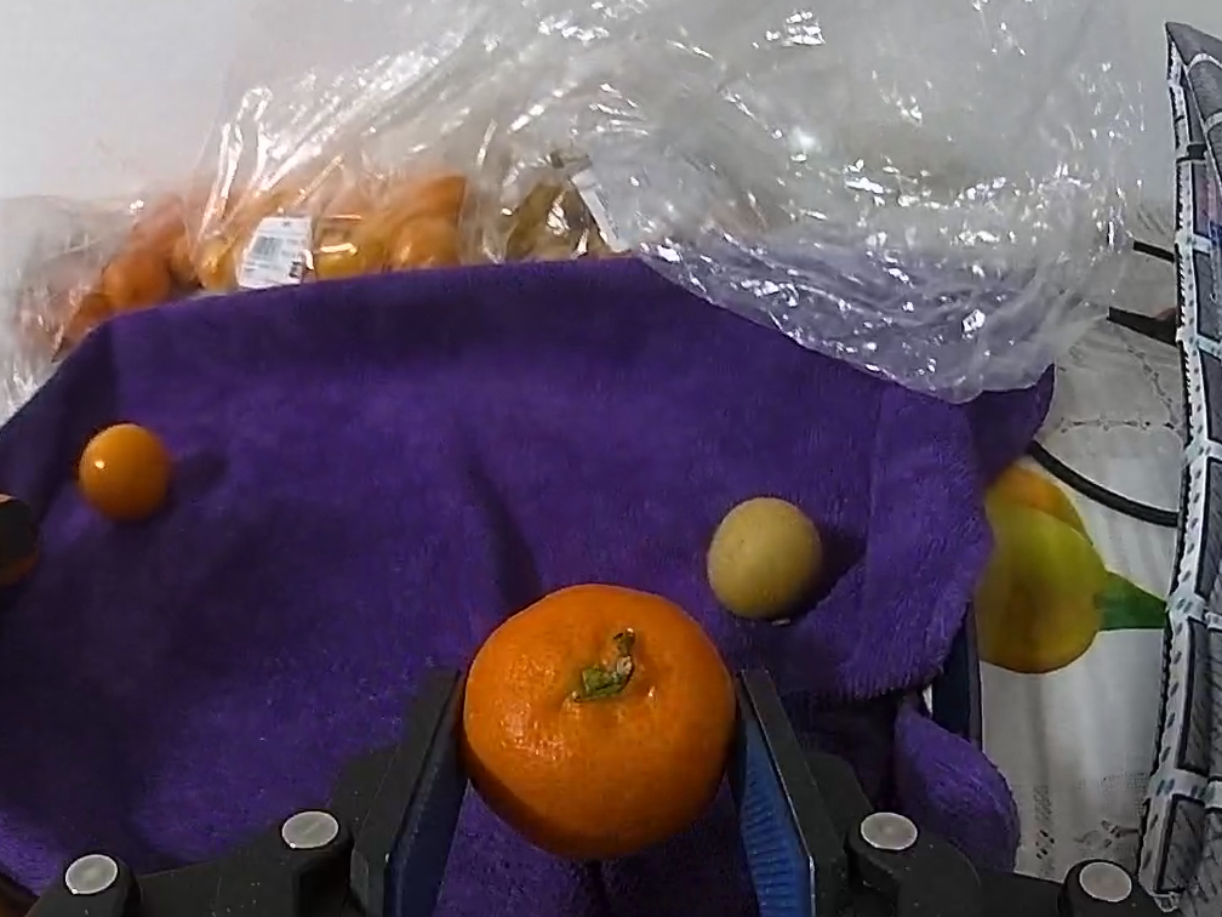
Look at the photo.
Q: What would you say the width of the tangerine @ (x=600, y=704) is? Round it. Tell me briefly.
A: My estimate is 4 cm.
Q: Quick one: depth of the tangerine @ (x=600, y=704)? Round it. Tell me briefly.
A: Depth: 10 cm.
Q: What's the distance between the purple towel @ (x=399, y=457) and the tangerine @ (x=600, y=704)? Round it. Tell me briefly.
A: Somewhere around 14 cm.
